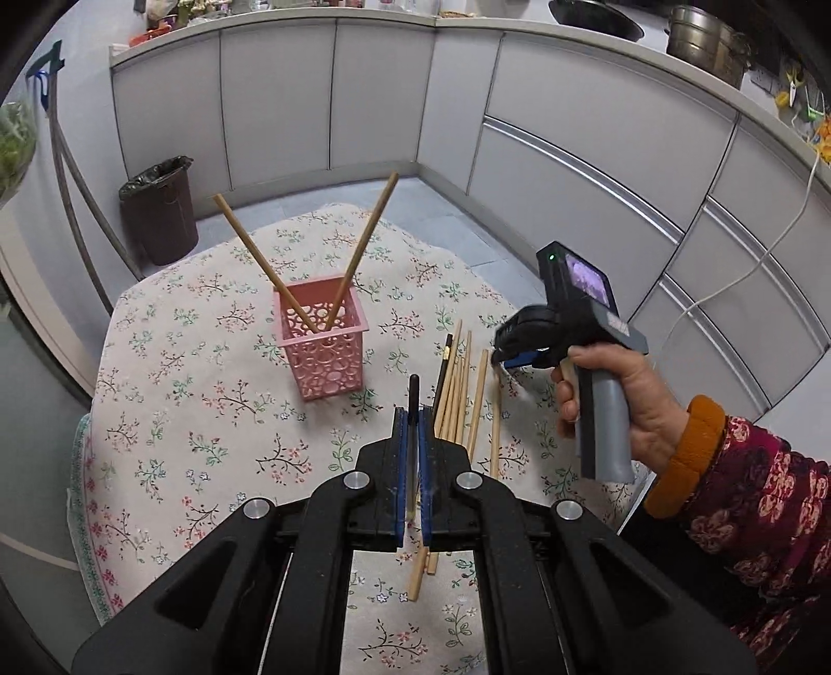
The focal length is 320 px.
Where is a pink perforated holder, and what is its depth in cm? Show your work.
Position in the image: (327, 362)
Endpoints: (278, 346), (368, 327)
Span in pixels = sqrt((368 - 278)^2 + (346 - 327)^2) = 92 px
Actual span ≈ 7.6 cm
Depth = focal length * actual span / span in pixels = 320 * 7.6 / 92 = 26.4 cm
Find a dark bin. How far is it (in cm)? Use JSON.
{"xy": [157, 209], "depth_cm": 67.2}
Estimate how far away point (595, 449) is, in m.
0.194
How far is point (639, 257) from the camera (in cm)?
61.4
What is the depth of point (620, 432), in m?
0.185
